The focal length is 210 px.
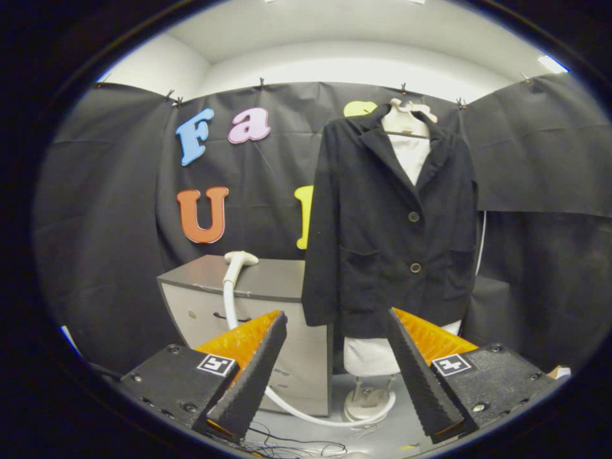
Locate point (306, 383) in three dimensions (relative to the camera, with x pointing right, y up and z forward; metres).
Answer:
(-0.029, -0.588, 0.496)

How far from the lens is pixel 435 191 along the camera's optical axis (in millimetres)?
408

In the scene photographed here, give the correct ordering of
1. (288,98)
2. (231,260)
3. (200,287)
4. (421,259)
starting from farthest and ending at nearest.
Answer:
(288,98) > (231,260) > (200,287) > (421,259)

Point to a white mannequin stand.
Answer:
[370,401]

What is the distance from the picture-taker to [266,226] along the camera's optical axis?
0.94 metres

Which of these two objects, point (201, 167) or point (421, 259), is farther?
point (201, 167)

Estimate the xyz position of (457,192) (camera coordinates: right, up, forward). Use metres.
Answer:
(0.370, 0.111, 0.401)

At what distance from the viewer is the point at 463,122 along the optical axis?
78.5cm

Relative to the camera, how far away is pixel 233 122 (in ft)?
2.86

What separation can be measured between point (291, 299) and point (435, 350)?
0.42m

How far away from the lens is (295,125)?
33.96 inches

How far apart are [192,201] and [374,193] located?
2.993 feet

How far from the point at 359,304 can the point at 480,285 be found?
0.96 m

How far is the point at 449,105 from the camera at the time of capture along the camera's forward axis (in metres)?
0.80

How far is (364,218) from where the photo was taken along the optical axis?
42.8 cm

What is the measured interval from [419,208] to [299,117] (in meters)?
0.79

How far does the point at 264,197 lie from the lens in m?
0.92

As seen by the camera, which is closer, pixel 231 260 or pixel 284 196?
pixel 231 260

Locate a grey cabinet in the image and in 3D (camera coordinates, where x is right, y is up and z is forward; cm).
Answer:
[258, 299], at (-12.3, -19.6, 47.2)

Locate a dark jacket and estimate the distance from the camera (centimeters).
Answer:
[391, 229], 41.8 centimeters
